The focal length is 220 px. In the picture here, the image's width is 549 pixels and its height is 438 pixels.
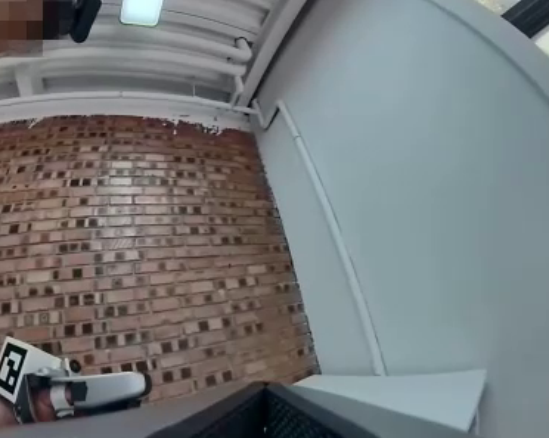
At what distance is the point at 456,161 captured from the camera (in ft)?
1.985

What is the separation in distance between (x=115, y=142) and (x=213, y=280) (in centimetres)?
100.1

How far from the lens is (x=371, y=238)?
2.817 ft

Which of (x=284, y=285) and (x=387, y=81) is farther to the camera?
(x=284, y=285)

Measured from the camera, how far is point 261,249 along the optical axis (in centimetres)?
122.8

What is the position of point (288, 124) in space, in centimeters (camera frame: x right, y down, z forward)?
(8.3, -56.1, 133.0)

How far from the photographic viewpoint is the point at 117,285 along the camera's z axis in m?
0.789

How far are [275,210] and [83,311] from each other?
115.6 cm

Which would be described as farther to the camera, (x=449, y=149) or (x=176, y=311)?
(x=176, y=311)

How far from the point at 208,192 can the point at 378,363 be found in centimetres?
119.7

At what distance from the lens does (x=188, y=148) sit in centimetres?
137.1

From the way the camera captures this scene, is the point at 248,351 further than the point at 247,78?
No

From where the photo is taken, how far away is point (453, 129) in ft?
2.013

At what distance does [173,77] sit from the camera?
1.613 meters

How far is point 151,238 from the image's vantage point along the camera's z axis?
970 millimetres

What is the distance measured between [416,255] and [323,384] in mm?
663

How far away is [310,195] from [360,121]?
42.7cm

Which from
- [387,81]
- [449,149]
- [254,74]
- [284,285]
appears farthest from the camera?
[254,74]

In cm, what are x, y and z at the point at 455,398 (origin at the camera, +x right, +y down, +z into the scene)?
(46.2, 41.0, 34.5)

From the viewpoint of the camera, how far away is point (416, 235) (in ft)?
2.299

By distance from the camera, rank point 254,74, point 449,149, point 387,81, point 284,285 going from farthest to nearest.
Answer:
point 254,74, point 284,285, point 387,81, point 449,149

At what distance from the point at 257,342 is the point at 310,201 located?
763 millimetres

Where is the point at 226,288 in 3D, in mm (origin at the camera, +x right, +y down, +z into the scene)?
(-231, 326, 1013)
